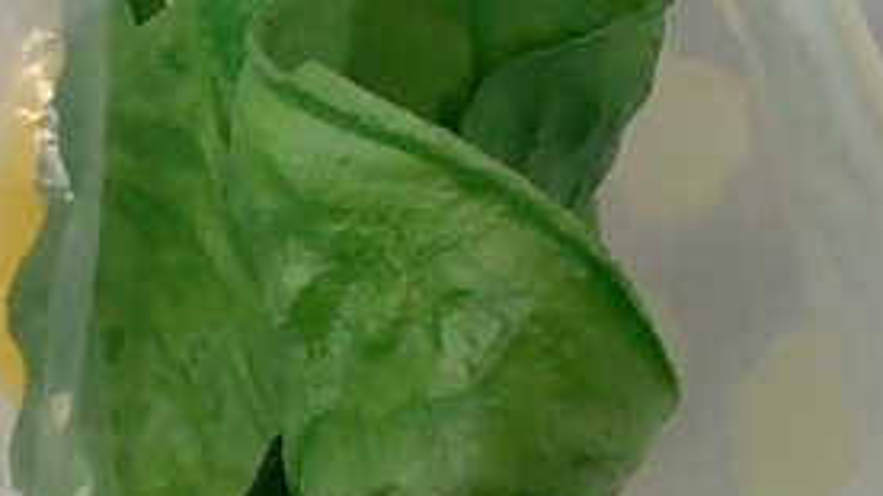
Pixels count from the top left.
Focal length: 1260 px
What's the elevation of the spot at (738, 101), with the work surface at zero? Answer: 0.0 centimetres.
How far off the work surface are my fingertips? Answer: 12.2 centimetres.
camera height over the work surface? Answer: 25.4 centimetres.
